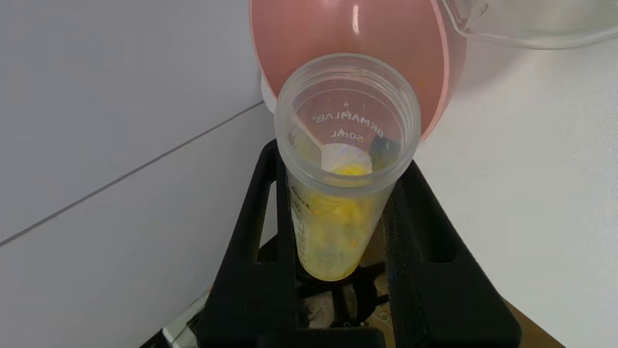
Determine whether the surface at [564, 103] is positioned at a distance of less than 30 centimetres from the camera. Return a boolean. True
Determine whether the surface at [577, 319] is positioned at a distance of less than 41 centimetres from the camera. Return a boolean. True
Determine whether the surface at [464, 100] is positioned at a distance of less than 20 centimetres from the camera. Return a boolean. False
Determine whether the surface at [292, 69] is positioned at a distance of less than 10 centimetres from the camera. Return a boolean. False
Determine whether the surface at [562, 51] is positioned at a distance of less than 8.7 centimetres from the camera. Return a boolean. False
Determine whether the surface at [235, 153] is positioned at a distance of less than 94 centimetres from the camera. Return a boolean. True
